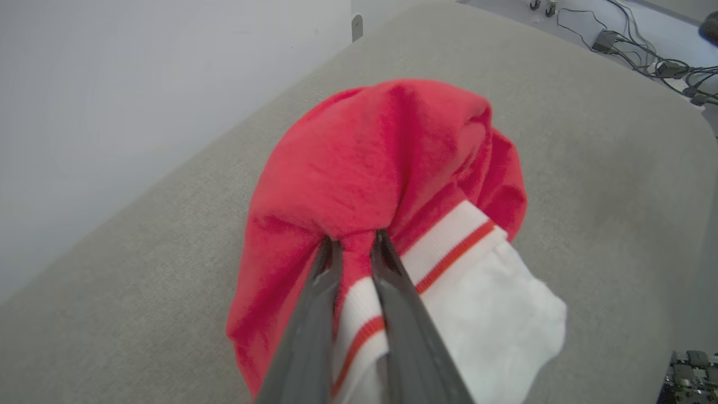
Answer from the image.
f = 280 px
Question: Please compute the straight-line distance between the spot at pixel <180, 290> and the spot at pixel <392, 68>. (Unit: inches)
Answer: Approximately 14.1in.

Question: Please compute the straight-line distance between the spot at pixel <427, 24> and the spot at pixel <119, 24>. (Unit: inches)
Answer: Approximately 17.0in.

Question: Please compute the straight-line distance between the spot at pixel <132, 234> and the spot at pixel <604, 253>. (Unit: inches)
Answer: Approximately 17.9in.

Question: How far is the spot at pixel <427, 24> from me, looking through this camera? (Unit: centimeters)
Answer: Approximately 46.0cm.

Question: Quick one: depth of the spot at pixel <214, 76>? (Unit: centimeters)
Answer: Approximately 42.2cm.

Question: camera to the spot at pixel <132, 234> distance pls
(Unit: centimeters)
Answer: Approximately 26.8cm.

